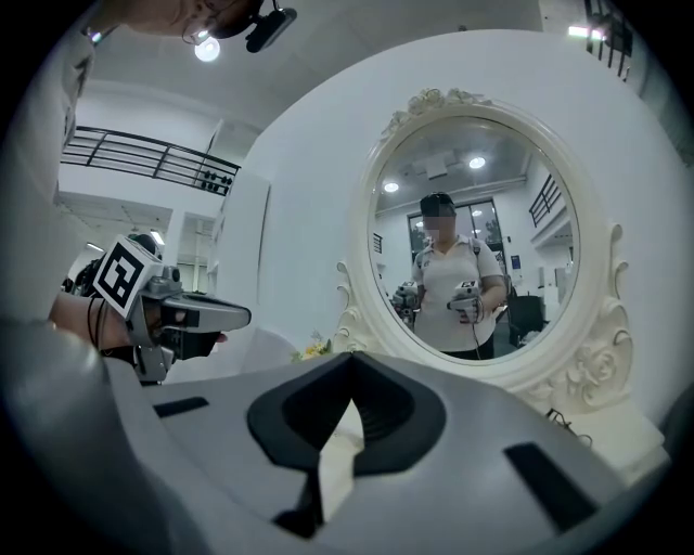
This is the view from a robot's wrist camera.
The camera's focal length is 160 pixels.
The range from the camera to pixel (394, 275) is 14 in.
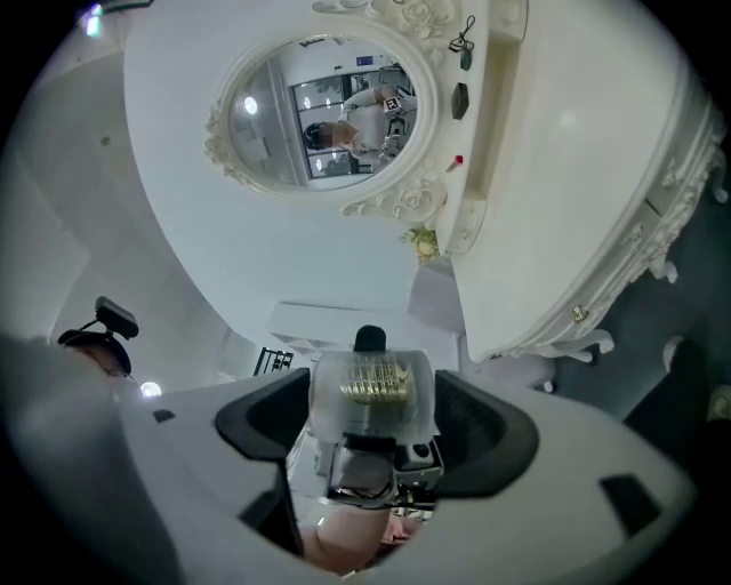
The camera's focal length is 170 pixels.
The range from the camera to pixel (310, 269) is 35 in.
